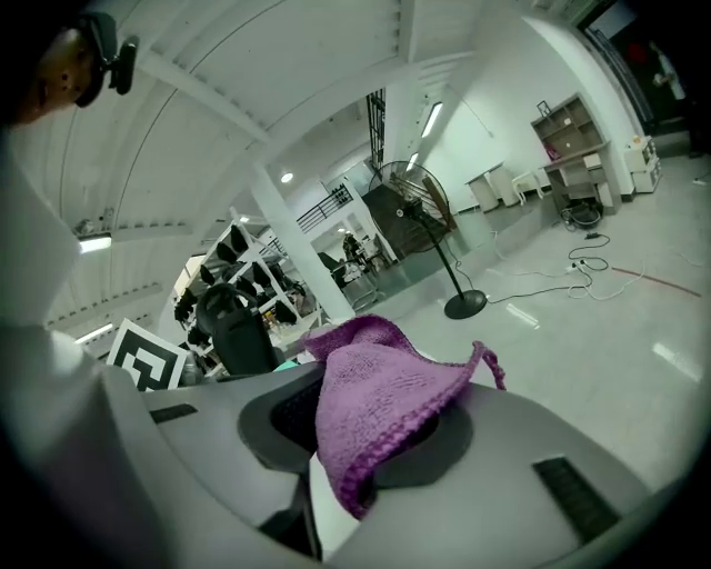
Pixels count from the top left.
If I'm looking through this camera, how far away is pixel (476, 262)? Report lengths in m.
1.759 meters.
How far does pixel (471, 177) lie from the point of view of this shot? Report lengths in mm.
3255 millimeters.
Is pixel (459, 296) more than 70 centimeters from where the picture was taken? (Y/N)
Y.
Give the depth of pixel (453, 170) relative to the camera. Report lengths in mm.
3750 millimeters.
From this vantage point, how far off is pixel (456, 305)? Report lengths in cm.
148.8 centimeters.
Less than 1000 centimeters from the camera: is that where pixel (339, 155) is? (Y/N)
Y.
